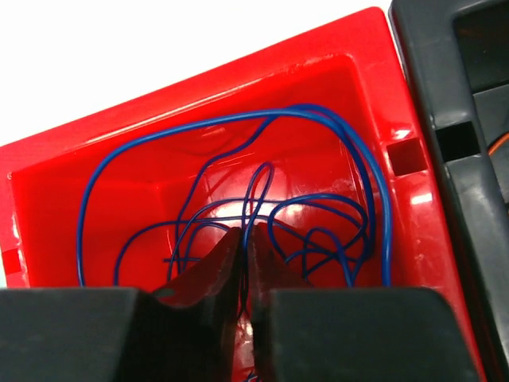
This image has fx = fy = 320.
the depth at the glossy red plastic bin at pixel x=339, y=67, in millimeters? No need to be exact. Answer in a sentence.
The z-distance from the camera to the glossy red plastic bin at pixel x=339, y=67 is 71 millimetres.
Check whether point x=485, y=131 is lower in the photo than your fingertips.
No.
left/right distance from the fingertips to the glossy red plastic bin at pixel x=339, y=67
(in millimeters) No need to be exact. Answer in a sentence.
The side-to-side move that centers the gripper on the glossy red plastic bin at pixel x=339, y=67 is 24 millimetres right.
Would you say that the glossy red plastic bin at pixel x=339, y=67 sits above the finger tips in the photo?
Yes.
